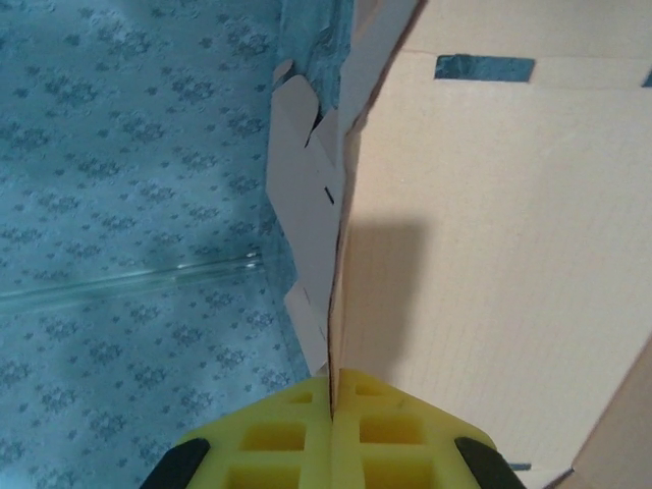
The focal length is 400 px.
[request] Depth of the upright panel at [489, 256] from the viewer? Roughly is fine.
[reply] 14 centimeters, roughly.
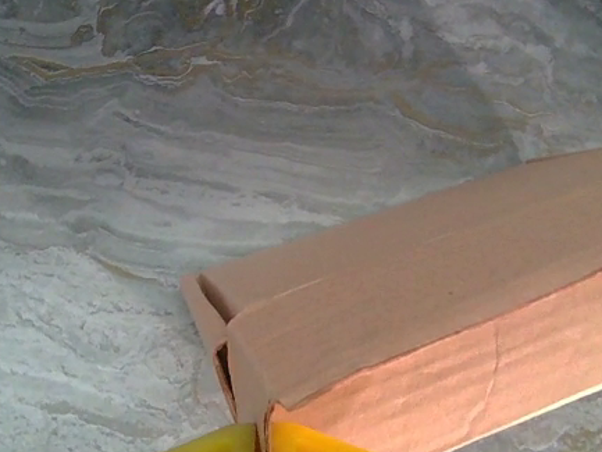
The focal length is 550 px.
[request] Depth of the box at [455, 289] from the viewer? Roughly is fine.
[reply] 11 centimeters, roughly.
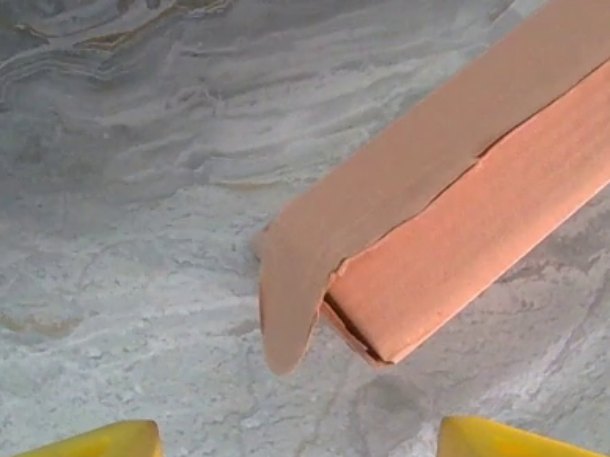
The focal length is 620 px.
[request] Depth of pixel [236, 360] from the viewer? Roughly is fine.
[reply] 24 centimeters, roughly.
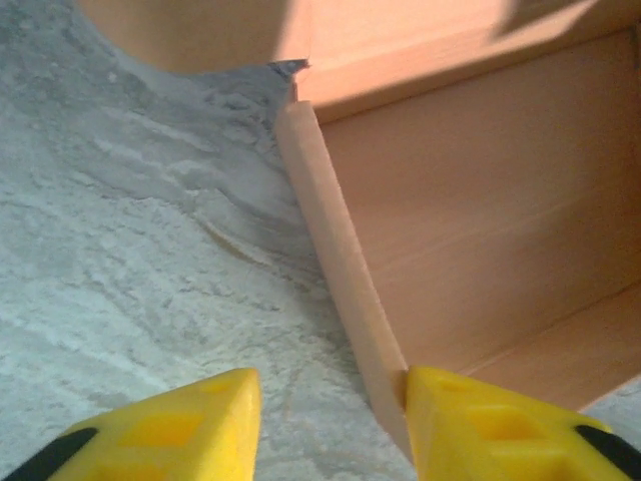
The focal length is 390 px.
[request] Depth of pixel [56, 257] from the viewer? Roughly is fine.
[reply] 11 centimeters, roughly.
